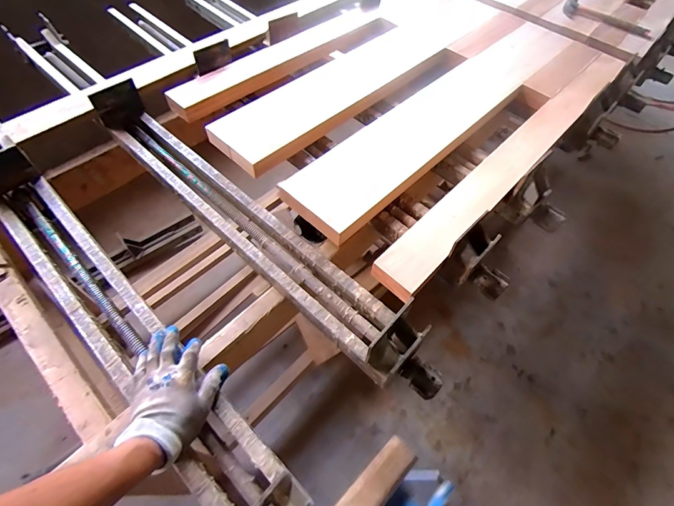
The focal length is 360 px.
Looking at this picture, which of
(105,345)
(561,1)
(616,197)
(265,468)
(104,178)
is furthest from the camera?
(616,197)

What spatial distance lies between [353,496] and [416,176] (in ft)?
2.018

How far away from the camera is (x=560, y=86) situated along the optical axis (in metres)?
1.001

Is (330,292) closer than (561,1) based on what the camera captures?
Yes

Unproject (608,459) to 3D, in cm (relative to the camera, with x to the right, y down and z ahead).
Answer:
(89.2, 67.6, 120.6)

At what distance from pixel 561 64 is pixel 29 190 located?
1.484 meters

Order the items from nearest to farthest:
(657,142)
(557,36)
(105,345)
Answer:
(105,345) → (557,36) → (657,142)

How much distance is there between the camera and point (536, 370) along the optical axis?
139.2cm

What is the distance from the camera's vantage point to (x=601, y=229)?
1770mm

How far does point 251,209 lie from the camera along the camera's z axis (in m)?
0.816

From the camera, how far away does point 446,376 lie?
54.83 inches

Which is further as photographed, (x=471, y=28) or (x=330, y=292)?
(x=471, y=28)

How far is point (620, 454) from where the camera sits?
1213 mm

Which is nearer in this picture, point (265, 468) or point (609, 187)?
point (265, 468)

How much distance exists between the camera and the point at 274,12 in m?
1.154

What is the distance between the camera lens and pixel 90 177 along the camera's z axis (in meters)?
0.998

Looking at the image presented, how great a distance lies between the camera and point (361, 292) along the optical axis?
2.274 feet

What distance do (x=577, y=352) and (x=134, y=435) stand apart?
1.530 metres

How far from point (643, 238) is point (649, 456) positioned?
1.008m

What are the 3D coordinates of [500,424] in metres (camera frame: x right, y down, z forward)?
(0.572, 0.599, 1.290)

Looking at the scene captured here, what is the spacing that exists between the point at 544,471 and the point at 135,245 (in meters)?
1.846

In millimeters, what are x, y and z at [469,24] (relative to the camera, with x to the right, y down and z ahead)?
(448, -772, 1195)

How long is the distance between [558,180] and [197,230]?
1.891 meters
